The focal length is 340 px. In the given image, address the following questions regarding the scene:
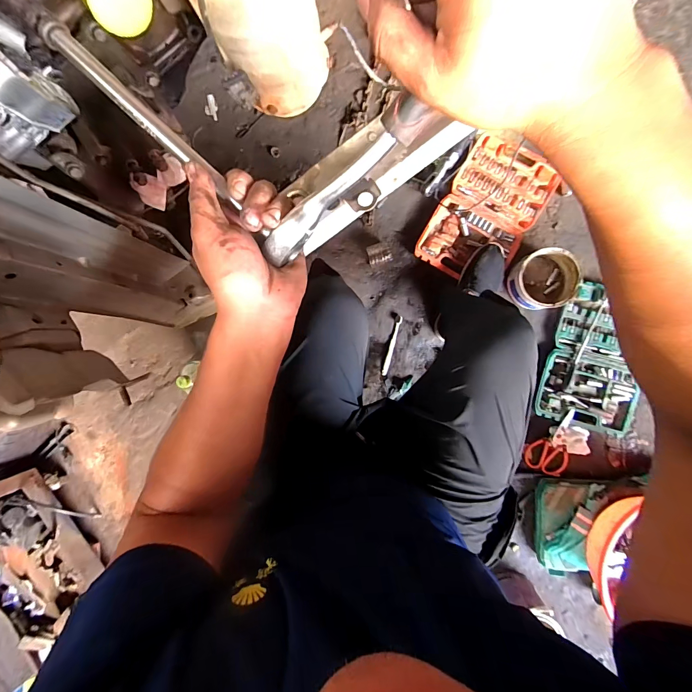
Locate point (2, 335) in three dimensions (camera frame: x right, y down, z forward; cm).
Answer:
(-31.5, -0.9, 31.6)

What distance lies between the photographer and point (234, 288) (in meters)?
0.266

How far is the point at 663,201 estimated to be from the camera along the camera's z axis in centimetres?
17.1

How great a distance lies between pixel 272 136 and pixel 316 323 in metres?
0.813

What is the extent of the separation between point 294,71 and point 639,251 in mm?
448

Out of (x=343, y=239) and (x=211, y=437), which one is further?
(x=343, y=239)

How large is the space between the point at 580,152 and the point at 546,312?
921mm

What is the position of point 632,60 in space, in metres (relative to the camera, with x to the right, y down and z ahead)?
(0.134, -0.133, 0.161)

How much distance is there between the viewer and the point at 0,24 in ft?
0.849

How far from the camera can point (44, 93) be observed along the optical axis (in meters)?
0.304

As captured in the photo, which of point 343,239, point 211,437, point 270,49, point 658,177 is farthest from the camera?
point 343,239

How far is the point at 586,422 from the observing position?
3.062ft

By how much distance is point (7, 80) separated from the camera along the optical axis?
278 mm

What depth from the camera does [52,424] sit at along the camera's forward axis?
111.0 centimetres

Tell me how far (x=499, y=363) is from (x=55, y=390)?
499 millimetres

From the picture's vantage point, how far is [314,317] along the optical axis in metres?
0.502

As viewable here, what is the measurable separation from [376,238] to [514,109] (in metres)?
0.859

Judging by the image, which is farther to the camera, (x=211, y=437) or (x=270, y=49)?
(x=270, y=49)

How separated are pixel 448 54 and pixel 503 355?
368 mm

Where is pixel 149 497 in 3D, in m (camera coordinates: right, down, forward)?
(-0.192, 0.147, 0.335)

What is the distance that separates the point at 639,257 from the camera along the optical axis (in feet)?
0.634

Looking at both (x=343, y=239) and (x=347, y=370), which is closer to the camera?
(x=347, y=370)

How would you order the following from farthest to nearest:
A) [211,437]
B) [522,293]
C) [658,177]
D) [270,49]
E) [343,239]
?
[343,239]
[522,293]
[270,49]
[211,437]
[658,177]
